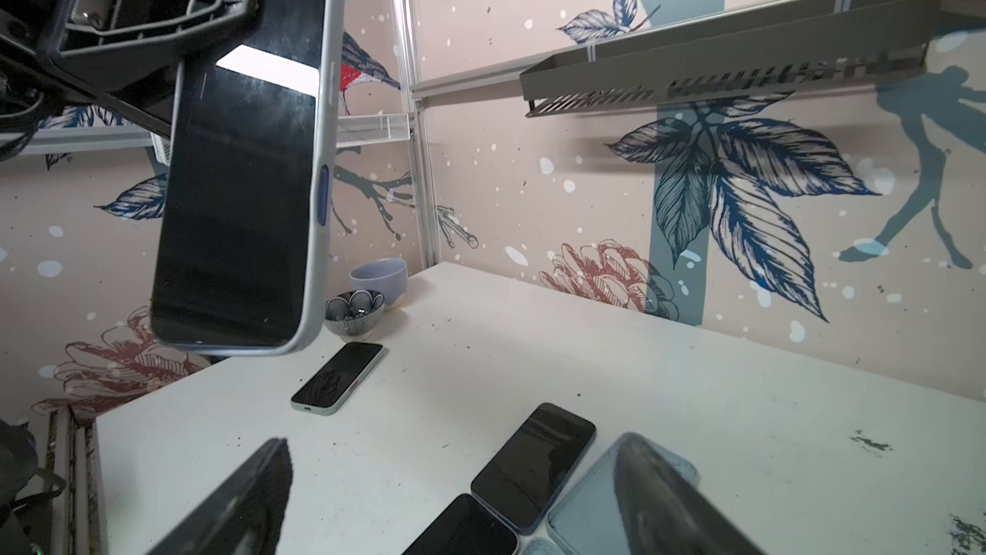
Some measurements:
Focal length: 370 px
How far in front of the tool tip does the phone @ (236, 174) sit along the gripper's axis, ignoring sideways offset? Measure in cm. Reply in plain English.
That'd be 7.8 centimetres.
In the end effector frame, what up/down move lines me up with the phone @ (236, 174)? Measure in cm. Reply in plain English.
Move 4.4 centimetres up.
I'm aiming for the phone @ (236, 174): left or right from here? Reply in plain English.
Left, that's it.
